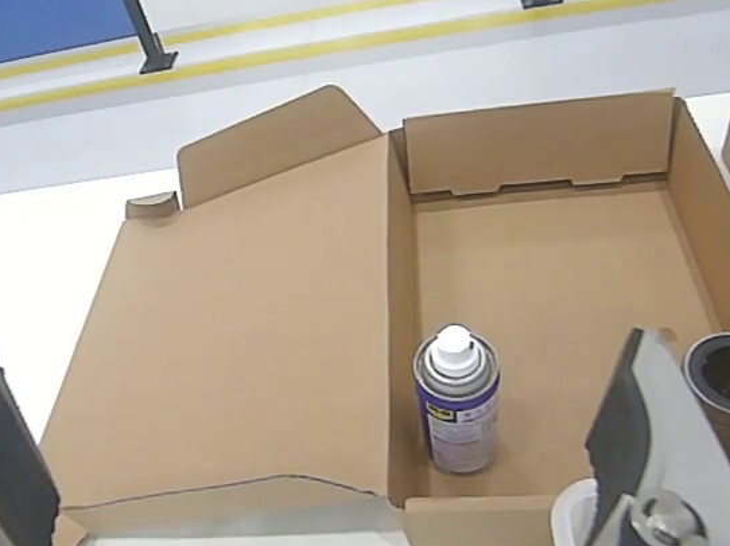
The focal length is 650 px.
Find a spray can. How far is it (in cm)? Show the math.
Position in the image: (455, 370)
Edges: (418, 399), (496, 399)
Size in pixels = 496 - 418 = 78 px
Real size ≈ 3.9 cm
Distance from the camera = focal length * real size / size in pixels = 650 * 3.9 / 78 = 32.5 cm
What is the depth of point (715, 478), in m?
0.091
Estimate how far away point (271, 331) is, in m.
0.442
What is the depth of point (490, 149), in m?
0.513
